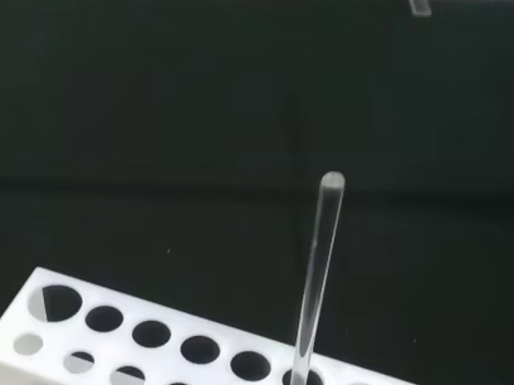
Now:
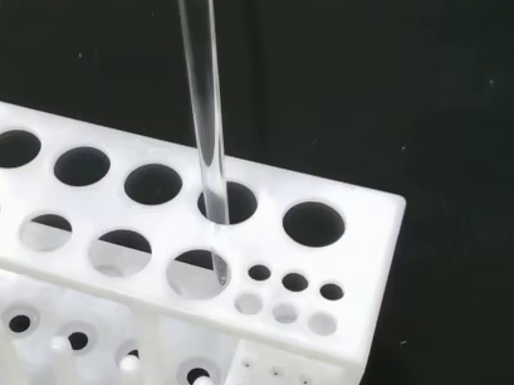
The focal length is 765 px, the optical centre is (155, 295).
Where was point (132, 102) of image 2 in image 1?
[209, 289]
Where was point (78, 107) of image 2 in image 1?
[168, 290]
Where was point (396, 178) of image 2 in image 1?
[411, 362]
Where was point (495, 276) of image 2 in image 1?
out of view
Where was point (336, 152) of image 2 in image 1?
[365, 339]
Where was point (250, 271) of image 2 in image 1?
out of view
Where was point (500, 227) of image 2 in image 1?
out of view
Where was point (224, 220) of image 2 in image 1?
out of view
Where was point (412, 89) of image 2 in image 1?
[421, 294]
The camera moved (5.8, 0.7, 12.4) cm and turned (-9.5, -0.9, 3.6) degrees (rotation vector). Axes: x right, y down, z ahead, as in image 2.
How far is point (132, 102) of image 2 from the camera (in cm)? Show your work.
In image 1: (209, 289)
Lens distortion: small
Corrected for the turn = (209, 289) rotated by (9.5, 0.9, -3.6) degrees = (218, 157)
Disparity in x = 218 − 132 = 86 px
Pixels from centre = 218 − 155 = 63 px
Depth = (focal length × move right − pixels from centre × move ahead) ÷ disparity = (765 × 5.8 − 63 × 12.4) ÷ 86 = (4437 − 781.2) ÷ 86 = 3655.8 ÷ 86 = 42.5 cm
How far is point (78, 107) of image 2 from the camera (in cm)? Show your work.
In image 1: (168, 290)
Lens distortion: small
Corrected for the turn = (168, 290) rotated by (9.5, 0.9, -3.6) degrees = (176, 161)
Disparity in x = 176 − 78 = 98 px
Pixels from centre = 176 − 155 = 21 px
Depth = (focal length × move right − pixels from centre × move ahead) ÷ disparity = (765 × 5.8 − 21 × 12.4) ÷ 98 = (4437 − 260.4) ÷ 98 = 4176.6 ÷ 98 = 42.6 cm
